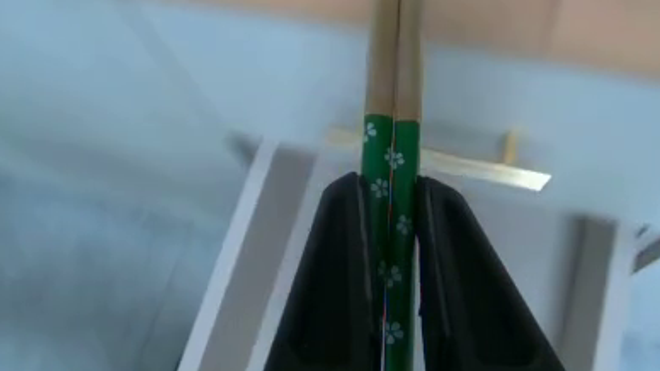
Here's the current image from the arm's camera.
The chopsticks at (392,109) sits 130mm from the camera.
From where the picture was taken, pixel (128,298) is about 1113mm away.
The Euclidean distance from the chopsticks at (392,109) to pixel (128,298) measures 1095mm.
